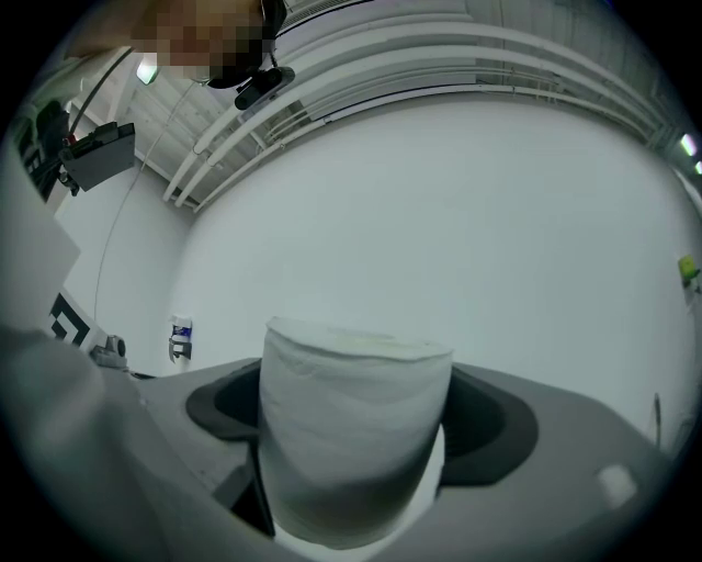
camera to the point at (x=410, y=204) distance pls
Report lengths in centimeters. 46.8 centimeters
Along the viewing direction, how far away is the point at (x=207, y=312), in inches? 28.3 inches
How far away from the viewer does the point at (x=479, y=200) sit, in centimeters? 38.0 centimeters
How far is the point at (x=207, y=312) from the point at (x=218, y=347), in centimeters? 26.0 centimeters
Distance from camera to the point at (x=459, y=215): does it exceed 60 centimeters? nope
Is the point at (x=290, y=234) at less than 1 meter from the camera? yep
